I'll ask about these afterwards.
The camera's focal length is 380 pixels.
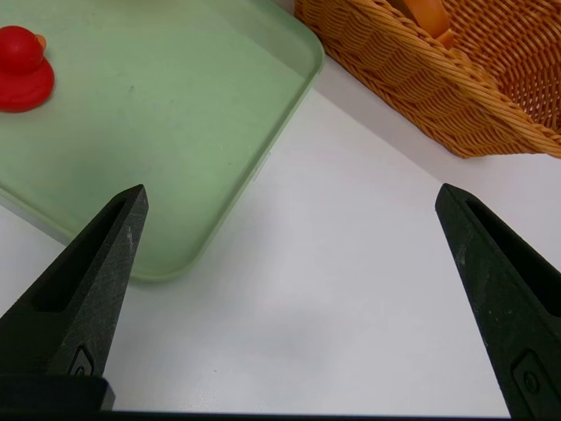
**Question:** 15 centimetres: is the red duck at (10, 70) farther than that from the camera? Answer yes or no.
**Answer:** Yes

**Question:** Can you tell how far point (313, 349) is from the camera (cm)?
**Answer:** 25.9 centimetres

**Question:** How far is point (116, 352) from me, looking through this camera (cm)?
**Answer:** 21.3 centimetres

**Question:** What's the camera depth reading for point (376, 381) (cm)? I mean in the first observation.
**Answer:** 26.9 centimetres

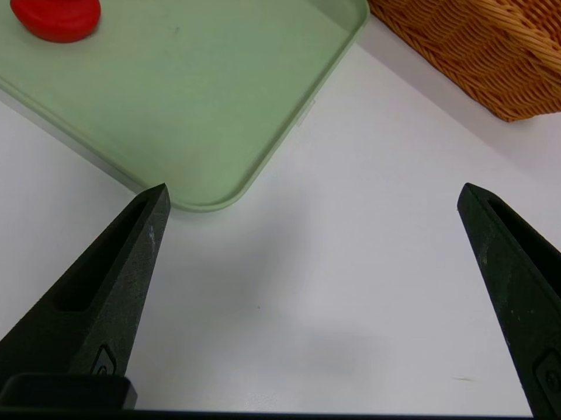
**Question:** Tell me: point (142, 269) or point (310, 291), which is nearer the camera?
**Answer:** Point (142, 269)

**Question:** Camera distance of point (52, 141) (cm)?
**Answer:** 21.9 centimetres

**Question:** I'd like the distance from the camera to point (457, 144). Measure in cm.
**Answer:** 33.3 centimetres

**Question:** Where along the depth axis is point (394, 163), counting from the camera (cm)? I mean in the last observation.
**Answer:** 30.1 centimetres

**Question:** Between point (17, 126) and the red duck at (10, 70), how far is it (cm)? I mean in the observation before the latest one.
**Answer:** 3.5 centimetres

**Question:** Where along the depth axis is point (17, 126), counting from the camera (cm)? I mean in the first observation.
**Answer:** 23.1 centimetres

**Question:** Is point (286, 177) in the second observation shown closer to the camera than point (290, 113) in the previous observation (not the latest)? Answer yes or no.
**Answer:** Yes

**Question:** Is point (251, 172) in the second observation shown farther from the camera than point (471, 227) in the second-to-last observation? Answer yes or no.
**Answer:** Yes

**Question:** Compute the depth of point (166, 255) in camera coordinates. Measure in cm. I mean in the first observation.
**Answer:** 24.2 centimetres

